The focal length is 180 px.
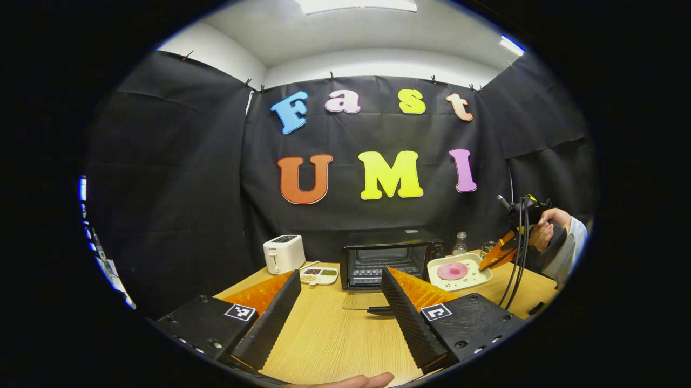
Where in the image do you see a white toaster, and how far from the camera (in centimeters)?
(283, 253), 59.6 centimeters

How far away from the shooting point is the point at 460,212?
0.77 meters

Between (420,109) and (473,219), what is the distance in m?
0.82

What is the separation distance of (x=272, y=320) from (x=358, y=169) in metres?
0.86

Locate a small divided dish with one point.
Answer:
(318, 276)

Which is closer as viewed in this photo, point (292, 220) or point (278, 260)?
point (278, 260)

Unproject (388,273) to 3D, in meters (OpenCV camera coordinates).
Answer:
(0.039, 0.073, 0.130)

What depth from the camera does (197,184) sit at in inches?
23.52

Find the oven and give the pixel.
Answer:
(386, 259)

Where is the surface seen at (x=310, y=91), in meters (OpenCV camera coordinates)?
(-0.223, -0.818, 0.954)

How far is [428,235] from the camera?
51.6 cm

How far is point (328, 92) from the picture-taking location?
944 mm

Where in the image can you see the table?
(335, 339)

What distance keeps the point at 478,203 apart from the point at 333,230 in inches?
32.38

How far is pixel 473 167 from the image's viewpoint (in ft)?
2.53

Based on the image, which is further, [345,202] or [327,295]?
[345,202]

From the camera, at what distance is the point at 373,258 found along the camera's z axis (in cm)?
65.1

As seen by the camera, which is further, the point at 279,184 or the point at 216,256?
the point at 279,184

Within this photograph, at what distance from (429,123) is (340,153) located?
59.1 cm

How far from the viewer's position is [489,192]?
0.72 metres

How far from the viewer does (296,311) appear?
14.63 inches
